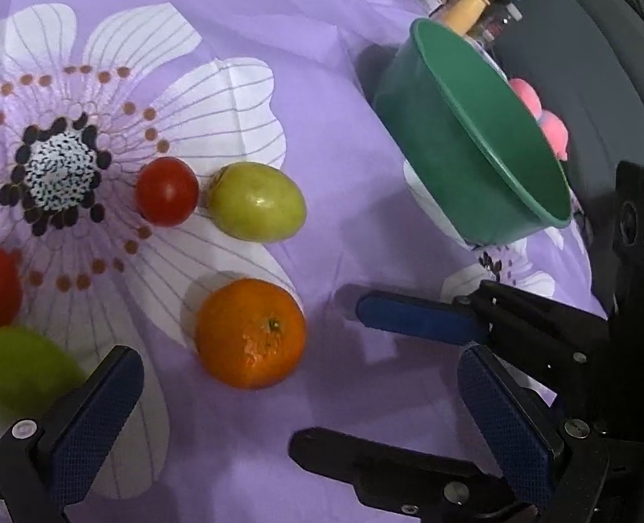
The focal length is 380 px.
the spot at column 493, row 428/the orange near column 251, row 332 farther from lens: The orange near column 251, row 332
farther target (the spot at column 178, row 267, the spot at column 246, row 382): The spot at column 178, row 267
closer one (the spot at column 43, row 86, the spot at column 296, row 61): The spot at column 43, row 86
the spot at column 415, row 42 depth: 21.3 cm
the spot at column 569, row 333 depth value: 14.1 cm
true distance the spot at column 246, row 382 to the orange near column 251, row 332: 1.9 cm
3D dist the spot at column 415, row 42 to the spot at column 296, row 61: 8.1 cm
